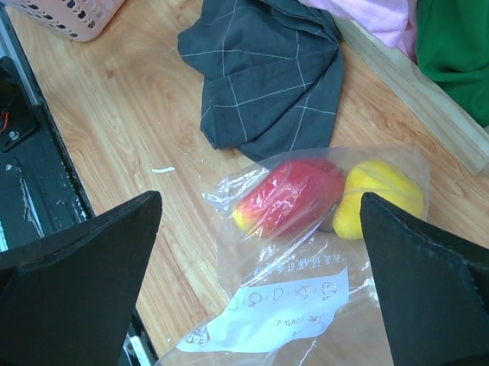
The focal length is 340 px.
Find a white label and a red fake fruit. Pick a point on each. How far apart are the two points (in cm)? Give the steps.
White label: at (263, 318), depth ≈ 24.0 cm
Red fake fruit: at (302, 189), depth ≈ 31.4 cm
Gap across the image ≈ 9.2 cm
Depth gap = 31.4 - 24.0 = 7.4 cm
Distance = √(gap across the image² + depth gap²) = √(9.2² + 7.4²) = 11.8 cm
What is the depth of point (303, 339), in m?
0.22
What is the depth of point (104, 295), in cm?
10.1
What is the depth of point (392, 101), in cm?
39.9
